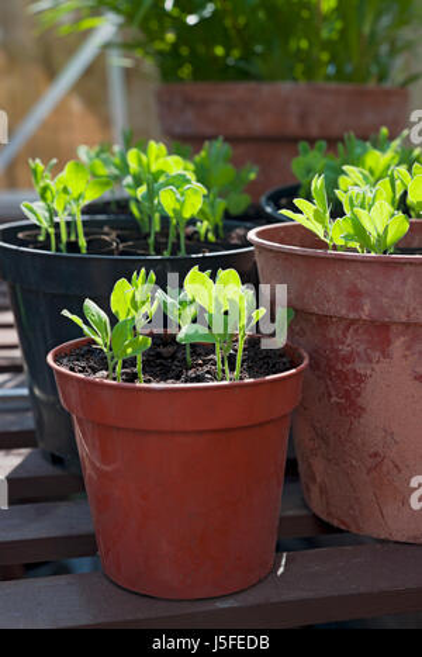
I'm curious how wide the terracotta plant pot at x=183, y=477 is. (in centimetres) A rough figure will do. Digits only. 14
